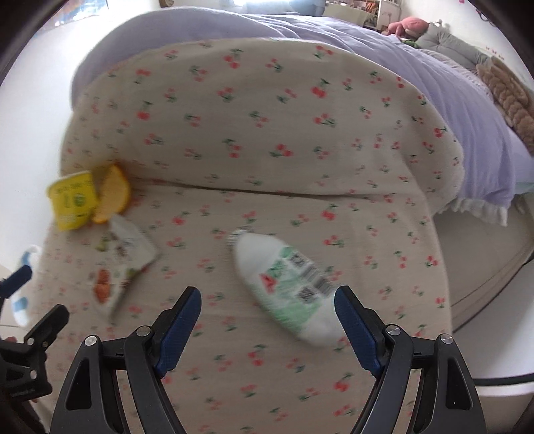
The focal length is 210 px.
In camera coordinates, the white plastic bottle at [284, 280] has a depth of 14.8 cm.
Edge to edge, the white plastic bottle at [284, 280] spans 5.1 cm.
